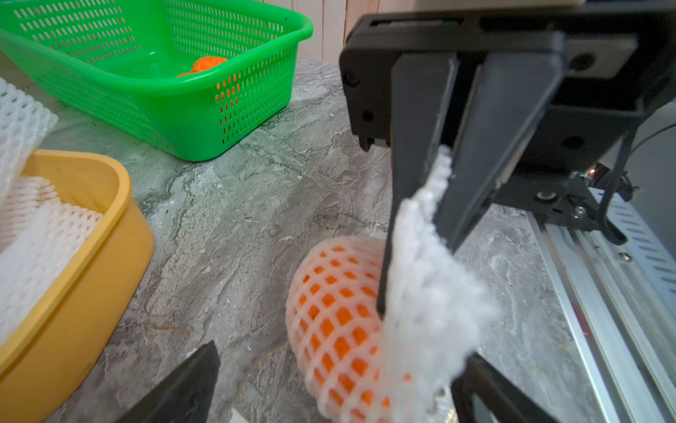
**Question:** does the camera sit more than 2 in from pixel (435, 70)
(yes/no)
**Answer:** yes

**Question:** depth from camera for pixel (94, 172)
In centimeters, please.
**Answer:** Estimated at 17.2 cm.

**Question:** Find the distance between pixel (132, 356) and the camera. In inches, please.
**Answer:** Roughly 6.0 in from the viewpoint.

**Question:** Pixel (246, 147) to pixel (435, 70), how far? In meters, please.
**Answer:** I get 0.258 m.

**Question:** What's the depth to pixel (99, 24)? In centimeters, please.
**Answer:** Roughly 36.3 cm from the viewpoint.

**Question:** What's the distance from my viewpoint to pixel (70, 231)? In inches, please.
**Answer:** I'd say 6.5 in.

